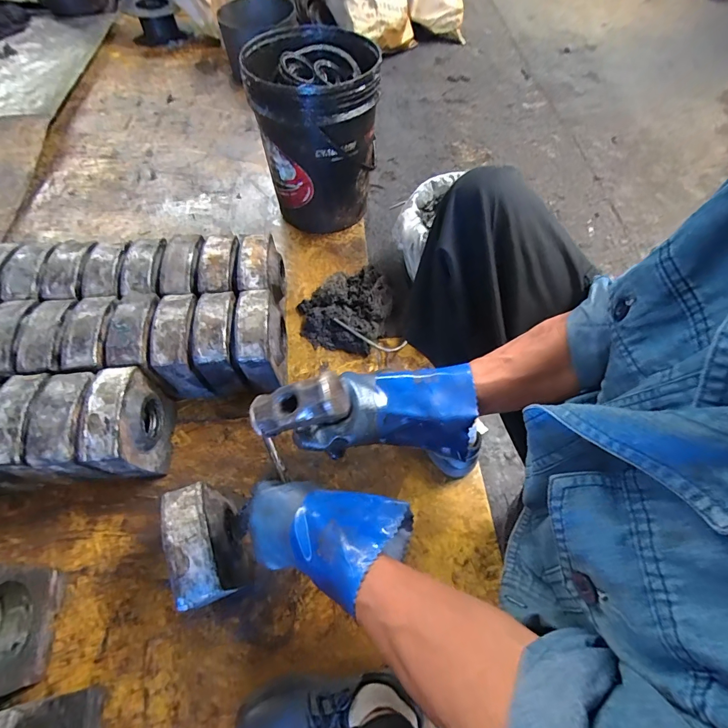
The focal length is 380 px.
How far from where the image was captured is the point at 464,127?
4.737ft

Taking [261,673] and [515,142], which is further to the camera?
[515,142]

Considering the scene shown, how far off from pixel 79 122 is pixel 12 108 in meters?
0.299

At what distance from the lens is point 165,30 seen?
1968mm

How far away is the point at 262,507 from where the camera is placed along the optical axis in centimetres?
43.9

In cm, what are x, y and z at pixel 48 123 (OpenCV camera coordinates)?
(-111.3, -84.6, 133.0)

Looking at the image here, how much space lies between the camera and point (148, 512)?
720 mm

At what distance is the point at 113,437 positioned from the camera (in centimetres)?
60.4

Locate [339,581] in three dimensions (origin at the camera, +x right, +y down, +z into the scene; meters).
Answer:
(-0.024, 0.207, 0.358)

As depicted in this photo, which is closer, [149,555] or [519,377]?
[519,377]

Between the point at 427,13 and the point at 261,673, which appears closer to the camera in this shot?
the point at 261,673

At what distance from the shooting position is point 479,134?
142.0cm

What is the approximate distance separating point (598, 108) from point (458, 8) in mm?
933

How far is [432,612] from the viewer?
0.976ft

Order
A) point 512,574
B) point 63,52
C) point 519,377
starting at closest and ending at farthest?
point 512,574, point 519,377, point 63,52

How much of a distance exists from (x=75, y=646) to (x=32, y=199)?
1226 millimetres

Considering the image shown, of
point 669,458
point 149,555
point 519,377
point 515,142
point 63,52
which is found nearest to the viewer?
point 669,458

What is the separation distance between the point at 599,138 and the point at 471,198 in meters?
1.348

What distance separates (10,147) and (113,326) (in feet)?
3.670

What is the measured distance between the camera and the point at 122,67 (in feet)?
5.658

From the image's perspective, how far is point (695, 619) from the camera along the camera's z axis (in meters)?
0.177

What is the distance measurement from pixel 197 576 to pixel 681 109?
2.255 m

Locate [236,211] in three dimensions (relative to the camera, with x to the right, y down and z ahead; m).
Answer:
(-0.383, -0.459, 1.134)
